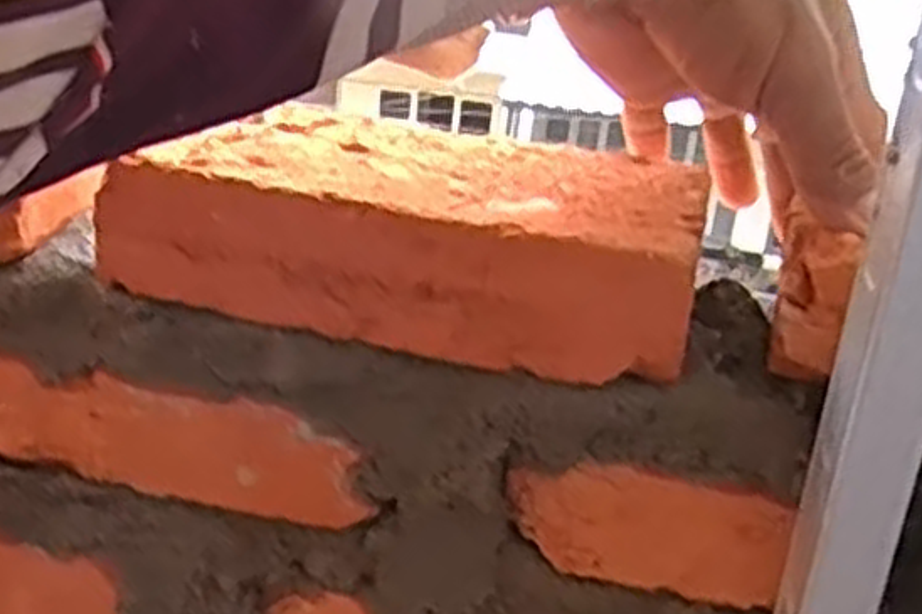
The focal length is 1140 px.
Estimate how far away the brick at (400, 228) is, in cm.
38.4
